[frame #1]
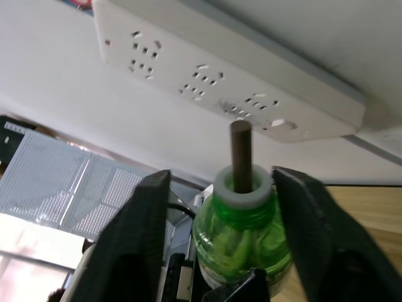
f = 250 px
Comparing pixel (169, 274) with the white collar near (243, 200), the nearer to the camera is the white collar near (243, 200).
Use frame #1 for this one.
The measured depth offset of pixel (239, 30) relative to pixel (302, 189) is 2 in.
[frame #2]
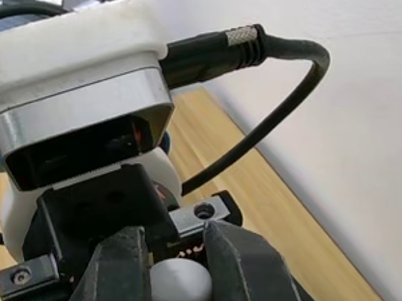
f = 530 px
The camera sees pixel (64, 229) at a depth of 5 in.
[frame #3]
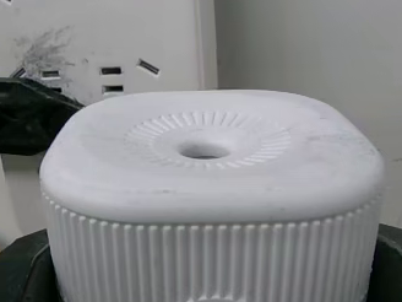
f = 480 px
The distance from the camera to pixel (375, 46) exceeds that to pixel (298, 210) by 5 in.
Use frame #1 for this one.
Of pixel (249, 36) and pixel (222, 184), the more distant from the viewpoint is pixel (249, 36).
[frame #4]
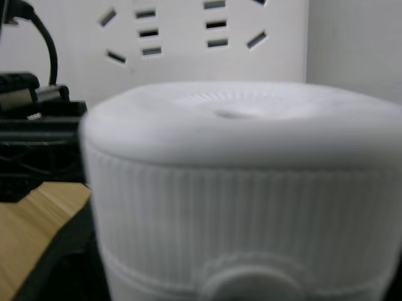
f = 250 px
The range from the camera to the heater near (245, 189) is 2 in.
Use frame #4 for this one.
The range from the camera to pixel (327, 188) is 2 in.
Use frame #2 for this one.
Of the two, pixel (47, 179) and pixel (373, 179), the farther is pixel (373, 179).
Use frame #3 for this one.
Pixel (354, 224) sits 3 in from the camera.
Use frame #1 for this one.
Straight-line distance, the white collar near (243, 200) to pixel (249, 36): 4 in.
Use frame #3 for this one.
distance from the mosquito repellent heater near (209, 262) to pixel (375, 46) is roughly 6 in
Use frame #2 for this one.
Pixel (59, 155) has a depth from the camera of 5 in.
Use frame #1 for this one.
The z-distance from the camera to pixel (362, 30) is 5 in.
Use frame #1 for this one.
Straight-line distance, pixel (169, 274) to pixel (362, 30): 7 in.
